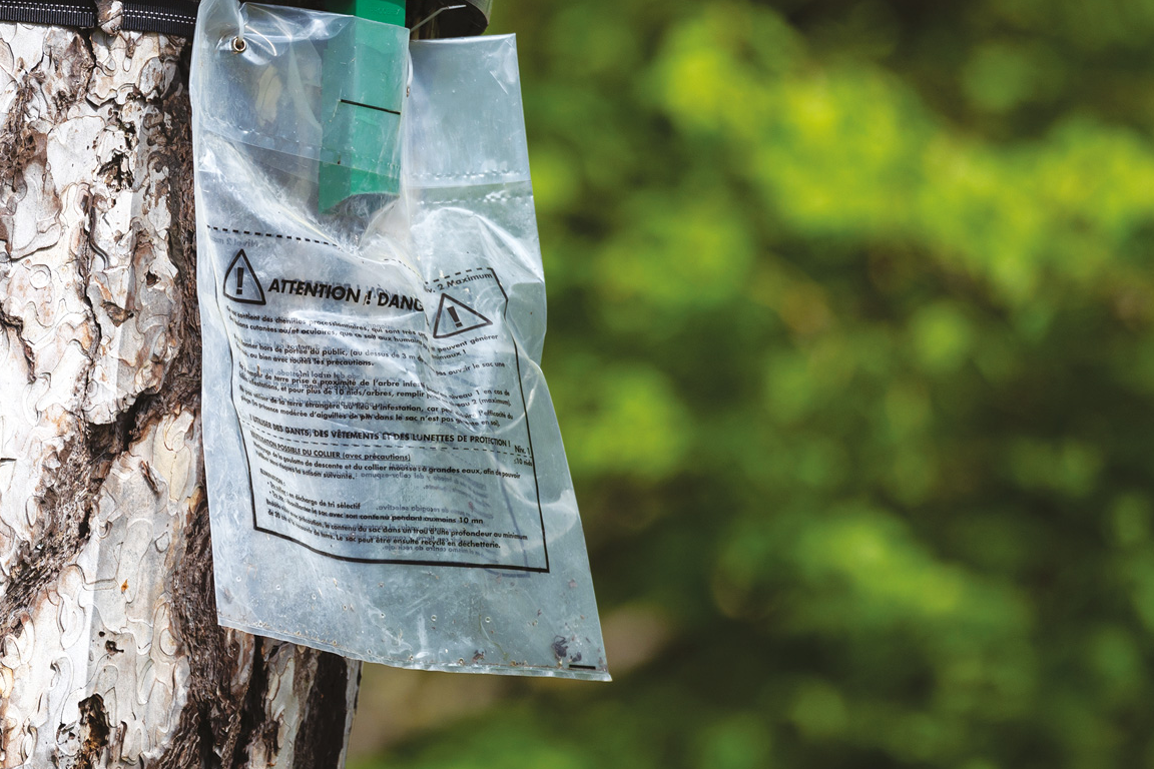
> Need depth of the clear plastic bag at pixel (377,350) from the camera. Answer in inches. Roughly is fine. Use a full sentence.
The camera sees the clear plastic bag at pixel (377,350) at a depth of 36 inches.
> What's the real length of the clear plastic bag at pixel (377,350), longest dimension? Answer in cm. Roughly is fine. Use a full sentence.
From one end to the other, the clear plastic bag at pixel (377,350) is roughly 29 centimeters.
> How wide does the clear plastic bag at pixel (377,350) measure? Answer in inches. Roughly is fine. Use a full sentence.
From the image, the width of the clear plastic bag at pixel (377,350) is estimated at 6 inches.
